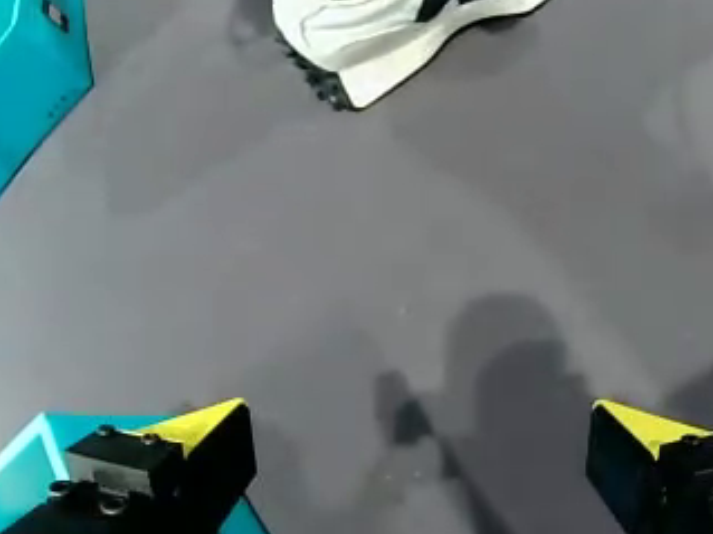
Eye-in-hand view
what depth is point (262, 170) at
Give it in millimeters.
It's roughly 360 millimeters from the lens.
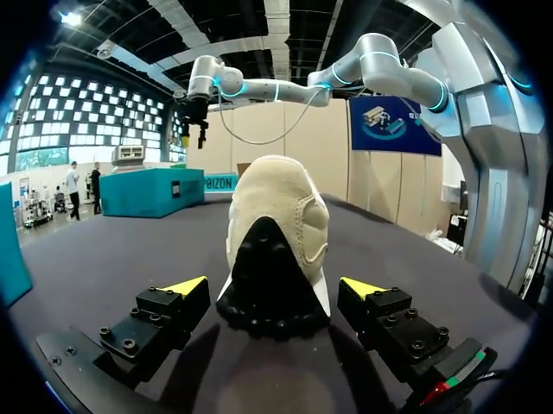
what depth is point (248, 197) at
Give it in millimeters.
It's roughly 108 millimeters from the lens.
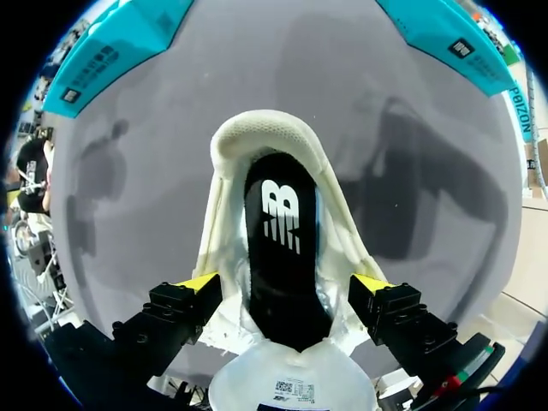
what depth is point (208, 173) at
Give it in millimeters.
It's roughly 174 millimeters from the lens.
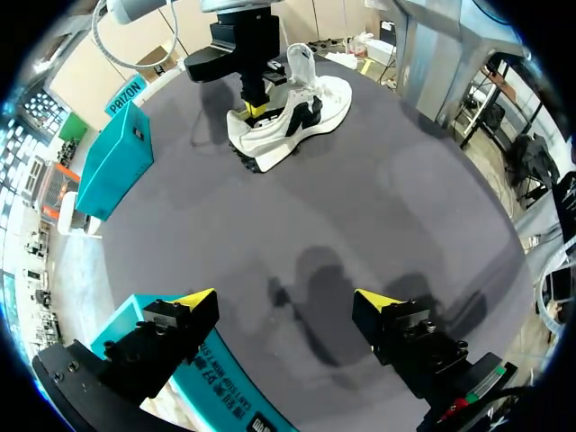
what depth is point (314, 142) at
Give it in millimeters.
It's roughly 348 millimeters from the lens.
